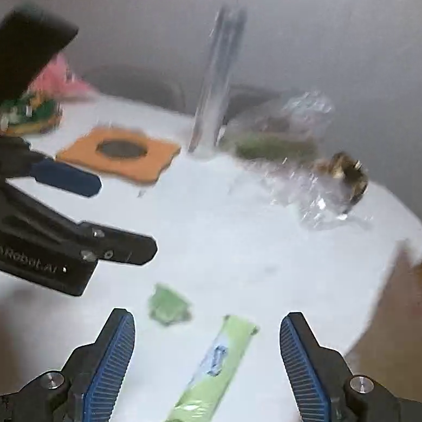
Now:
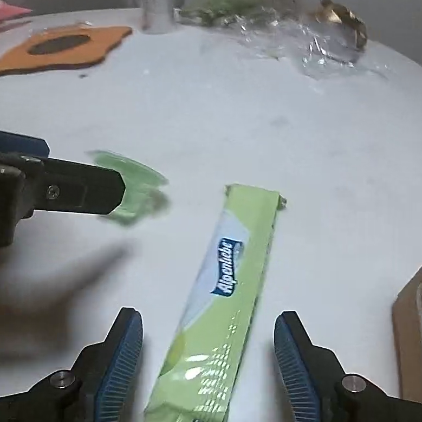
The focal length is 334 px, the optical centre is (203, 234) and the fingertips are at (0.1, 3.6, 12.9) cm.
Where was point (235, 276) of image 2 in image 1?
[221, 366]
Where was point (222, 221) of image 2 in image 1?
[219, 336]
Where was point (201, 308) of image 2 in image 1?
[200, 379]
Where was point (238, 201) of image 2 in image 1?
[230, 325]
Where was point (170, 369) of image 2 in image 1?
[181, 405]
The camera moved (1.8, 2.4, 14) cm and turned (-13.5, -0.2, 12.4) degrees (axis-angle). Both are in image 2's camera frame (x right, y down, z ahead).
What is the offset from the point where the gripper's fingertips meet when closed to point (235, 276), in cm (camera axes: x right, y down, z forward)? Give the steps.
In image 1: (221, 366)
Lens distortion: small
With the camera's turn undone = (221, 366) rotated by (13.5, 0.2, -12.4) degrees = (239, 275)
Disparity in x = 239 - 235 = 4 px, too small to triangulate
Estimated depth ~ 14.3 cm
Right of the camera = (x - centre x) * depth / focal length = (235 - 203) * 14.3 / 334 = 1.4 cm
Down from the camera = (y - centre y) * depth / focal length = (276 - 234) * 14.3 / 334 = 1.8 cm
Offset = (right, down, depth) - fingertips = (1.4, 1.8, 14.3) - (0.1, 3.6, 12.9) = (1.3, -1.8, 1.4) cm
Between the fingers? no
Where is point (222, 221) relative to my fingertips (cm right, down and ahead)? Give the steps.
In image 1: (219, 336)
Lens distortion: too large to triangulate
Estimated depth ~ 16.7 cm
Right of the camera = (x - centre x) * depth / focal length = (222 - 203) * 16.7 / 334 = 1.0 cm
Down from the camera = (y - centre y) * depth / focal length = (221 - 234) * 16.7 / 334 = -0.7 cm
Offset = (right, down, depth) - fingertips = (1.0, -0.7, 16.7) - (0.1, 3.6, 12.9) = (0.9, -4.3, 3.8) cm
Between the fingers? no
